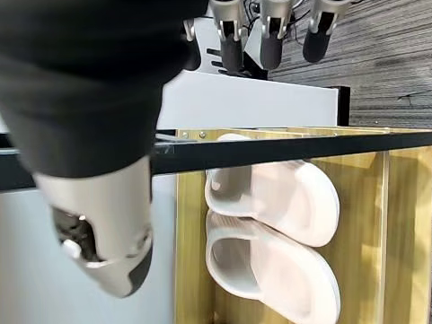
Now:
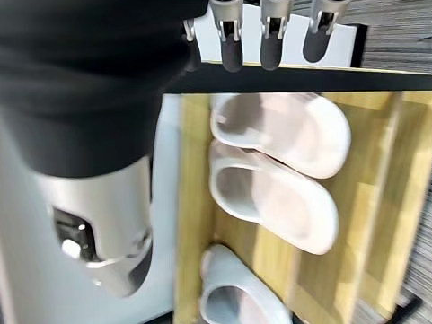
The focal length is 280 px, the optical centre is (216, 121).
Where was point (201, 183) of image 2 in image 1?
[198, 256]
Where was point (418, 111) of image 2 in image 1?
[408, 166]
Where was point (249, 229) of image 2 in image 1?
[250, 308]
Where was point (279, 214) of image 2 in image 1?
[281, 289]
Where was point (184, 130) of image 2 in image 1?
[179, 200]
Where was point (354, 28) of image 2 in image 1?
[336, 90]
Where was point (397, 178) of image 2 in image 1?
[401, 236]
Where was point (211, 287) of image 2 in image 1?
out of view
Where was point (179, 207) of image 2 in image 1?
[176, 285]
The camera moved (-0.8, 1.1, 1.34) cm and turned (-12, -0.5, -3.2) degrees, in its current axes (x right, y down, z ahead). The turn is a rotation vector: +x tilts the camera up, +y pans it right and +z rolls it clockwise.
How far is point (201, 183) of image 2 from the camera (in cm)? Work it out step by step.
Same point in image 1: (198, 256)
Lens distortion: small
Without the rotation = (198, 256) rotated by (12, 0.5, 3.2) degrees = (196, 188)
Disparity in x = 196 − 201 = -5 px, too small to triangulate
Depth by eye ≈ 47.9 cm
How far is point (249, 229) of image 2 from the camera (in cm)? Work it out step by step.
Same point in image 1: (250, 308)
Lens distortion: small
Without the rotation = (250, 308) rotated by (12, 0.5, 3.2) degrees = (241, 234)
Disparity in x = 241 − 249 = -8 px, too small to triangulate
Depth by eye ≈ 41.6 cm
